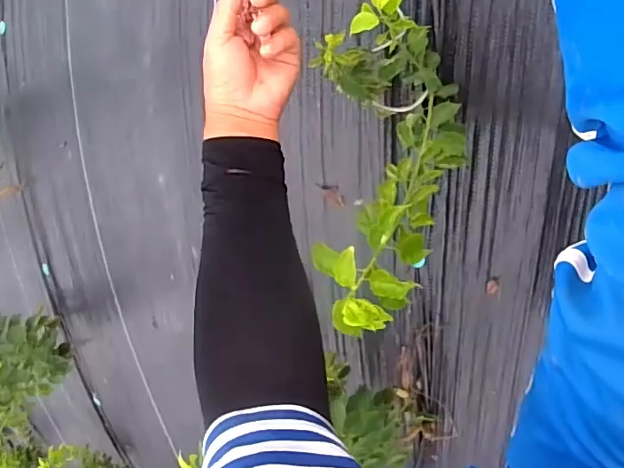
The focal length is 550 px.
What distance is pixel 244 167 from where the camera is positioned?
41.9 centimetres

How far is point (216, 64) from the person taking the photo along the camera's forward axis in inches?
16.42

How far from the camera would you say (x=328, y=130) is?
2.263 feet

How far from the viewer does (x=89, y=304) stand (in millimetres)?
1253

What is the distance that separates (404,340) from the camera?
0.81 m

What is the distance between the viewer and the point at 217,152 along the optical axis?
426 mm

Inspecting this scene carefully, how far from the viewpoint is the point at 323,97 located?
2.215ft

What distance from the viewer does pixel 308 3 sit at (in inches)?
24.67
